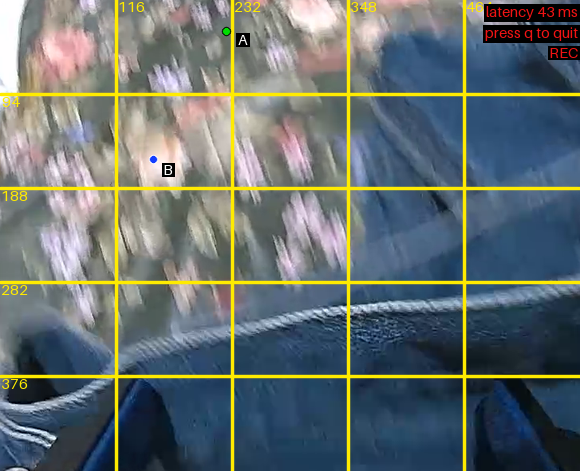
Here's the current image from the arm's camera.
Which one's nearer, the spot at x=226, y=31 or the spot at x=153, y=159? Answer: Between the spot at x=153, y=159 and the spot at x=226, y=31, the nearer to the camera turns out to be the spot at x=153, y=159.
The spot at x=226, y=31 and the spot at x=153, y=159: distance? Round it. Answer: In the real scene, the spot at x=226, y=31 and the spot at x=153, y=159 are separated by 15 cm, point to point.
